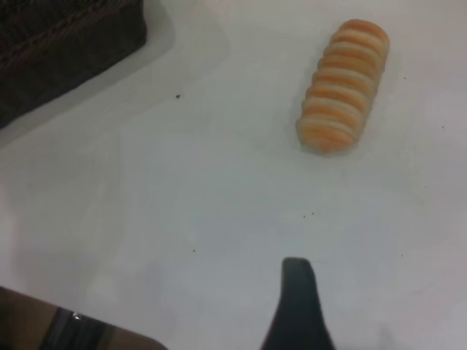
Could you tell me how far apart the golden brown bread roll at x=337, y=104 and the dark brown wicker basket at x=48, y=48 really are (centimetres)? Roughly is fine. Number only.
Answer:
28
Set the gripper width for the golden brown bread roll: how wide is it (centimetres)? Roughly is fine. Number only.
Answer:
6
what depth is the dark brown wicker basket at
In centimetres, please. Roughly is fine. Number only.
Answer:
44
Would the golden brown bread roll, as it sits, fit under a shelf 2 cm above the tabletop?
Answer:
No
